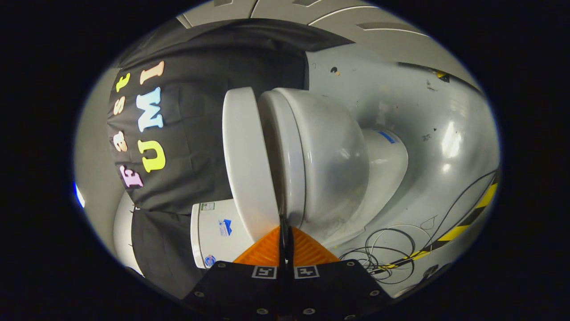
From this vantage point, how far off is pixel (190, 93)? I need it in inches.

30.5 in, roughly.

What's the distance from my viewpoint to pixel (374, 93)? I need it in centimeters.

47.5 cm.

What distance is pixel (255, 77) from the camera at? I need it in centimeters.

About 89.0 cm from the camera.

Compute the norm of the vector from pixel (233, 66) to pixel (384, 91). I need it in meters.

Roughly 1.031 m in a straight line.

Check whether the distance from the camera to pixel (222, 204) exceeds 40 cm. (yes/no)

yes

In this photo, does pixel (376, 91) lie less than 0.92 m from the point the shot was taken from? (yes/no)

yes

